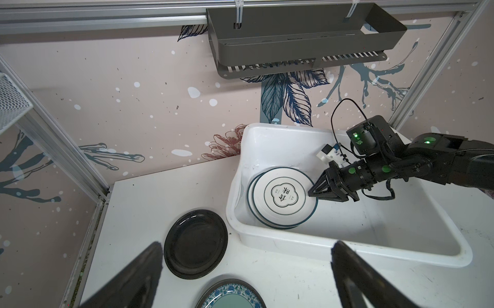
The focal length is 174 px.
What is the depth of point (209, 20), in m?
0.328
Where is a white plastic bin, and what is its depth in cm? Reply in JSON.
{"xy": [319, 243], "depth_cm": 29.3}
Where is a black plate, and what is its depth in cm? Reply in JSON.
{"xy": [196, 243], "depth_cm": 42.6}
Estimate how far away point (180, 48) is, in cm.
40.8
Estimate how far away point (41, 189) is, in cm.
39.0
